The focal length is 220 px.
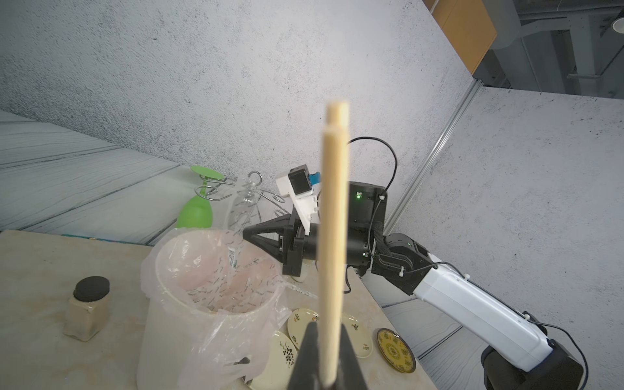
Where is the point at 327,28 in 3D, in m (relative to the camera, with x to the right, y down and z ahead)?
(0.020, -0.435, 0.568)

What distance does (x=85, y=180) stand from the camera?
50.6 centimetres

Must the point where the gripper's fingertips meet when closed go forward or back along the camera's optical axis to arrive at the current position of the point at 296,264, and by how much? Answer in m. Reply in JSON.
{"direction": "forward", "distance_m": 0.209}

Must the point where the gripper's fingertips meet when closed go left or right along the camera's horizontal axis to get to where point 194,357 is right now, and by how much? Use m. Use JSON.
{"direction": "left", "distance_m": 0.145}

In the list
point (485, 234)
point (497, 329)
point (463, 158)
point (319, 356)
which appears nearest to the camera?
point (319, 356)

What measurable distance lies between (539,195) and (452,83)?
18.36 inches

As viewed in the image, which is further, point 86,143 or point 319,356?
point 86,143

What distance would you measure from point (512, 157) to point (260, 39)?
0.859 metres

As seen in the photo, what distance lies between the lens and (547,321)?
60.2cm

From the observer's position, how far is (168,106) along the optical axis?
1.706 ft

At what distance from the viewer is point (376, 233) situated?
1.045 ft

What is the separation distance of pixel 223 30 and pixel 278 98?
0.179 m

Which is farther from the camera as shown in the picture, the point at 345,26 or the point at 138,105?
the point at 345,26

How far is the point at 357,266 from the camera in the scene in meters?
0.341

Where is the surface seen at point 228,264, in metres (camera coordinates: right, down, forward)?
(-0.164, 0.098, 0.393)

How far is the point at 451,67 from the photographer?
0.785 metres

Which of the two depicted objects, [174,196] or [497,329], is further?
[174,196]

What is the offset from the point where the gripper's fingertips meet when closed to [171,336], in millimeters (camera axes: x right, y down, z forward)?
(-194, 107, 188)

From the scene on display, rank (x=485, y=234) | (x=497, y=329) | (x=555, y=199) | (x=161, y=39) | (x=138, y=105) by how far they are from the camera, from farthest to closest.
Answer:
(x=485, y=234)
(x=555, y=199)
(x=138, y=105)
(x=161, y=39)
(x=497, y=329)

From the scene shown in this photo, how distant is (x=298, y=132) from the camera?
2.226ft

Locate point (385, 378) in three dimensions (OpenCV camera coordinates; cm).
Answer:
(19.3, 47.1, 64.2)

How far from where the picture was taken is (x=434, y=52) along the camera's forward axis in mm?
728

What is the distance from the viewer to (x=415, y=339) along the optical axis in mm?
850

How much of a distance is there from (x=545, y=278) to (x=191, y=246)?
0.909 meters

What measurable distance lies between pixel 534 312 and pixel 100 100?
3.958 ft

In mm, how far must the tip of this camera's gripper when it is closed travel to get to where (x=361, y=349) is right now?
704

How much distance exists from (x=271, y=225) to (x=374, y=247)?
0.154 metres
